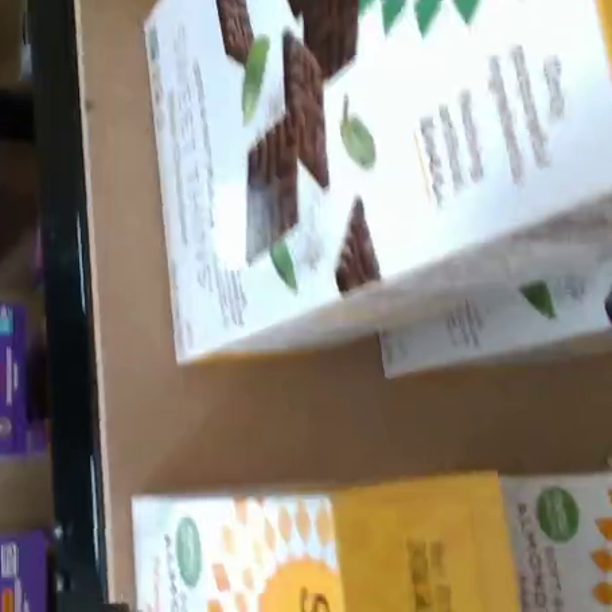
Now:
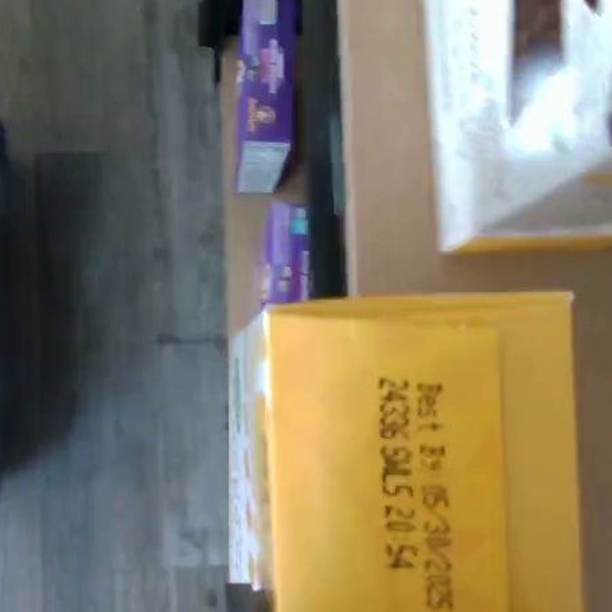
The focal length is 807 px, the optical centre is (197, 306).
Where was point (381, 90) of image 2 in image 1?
[125, 221]
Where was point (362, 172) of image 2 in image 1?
[112, 292]
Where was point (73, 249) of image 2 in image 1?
out of view
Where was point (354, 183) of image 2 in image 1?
[105, 302]
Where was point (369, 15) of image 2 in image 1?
[112, 155]
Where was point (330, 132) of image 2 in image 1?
[75, 252]
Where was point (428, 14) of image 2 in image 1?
[162, 159]
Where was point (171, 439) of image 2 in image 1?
out of view
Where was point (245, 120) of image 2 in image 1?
out of view
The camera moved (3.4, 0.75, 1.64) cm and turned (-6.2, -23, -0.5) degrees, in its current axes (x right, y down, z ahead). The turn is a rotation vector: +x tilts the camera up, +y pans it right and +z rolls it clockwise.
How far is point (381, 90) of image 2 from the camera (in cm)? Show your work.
Match in image 1: (125, 221)
Lens distortion: small
Corrected for the turn = (125, 221) rotated by (6.2, 23, 0.5) degrees = (461, 125)
Disparity in x = 461 − 381 = 80 px
Pixels from centre = 461 − 197 = 264 px
Depth = (focal length × move right − pixels from centre × move ahead) / disparity = (807 × 3.4 − 264 × 1.64) / 80 = (2743.8 − 432.96) / 80 = 2310.84 / 80 = 28.9 cm
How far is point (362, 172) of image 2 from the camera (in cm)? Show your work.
Match in image 1: (112, 292)
Lens distortion: small
Corrected for the turn = (112, 292) rotated by (6.2, 23, 0.5) degrees = (445, 201)
Disparity in x = 445 − 362 = 83 px
Pixels from centre = 445 − 197 = 248 px
Depth = (focal length × move right − pixels from centre × move ahead) / disparity = (807 × 3.4 − 248 × 1.64) / 83 = (2743.8 − 406.72) / 83 = 2337.08 / 83 = 28.2 cm
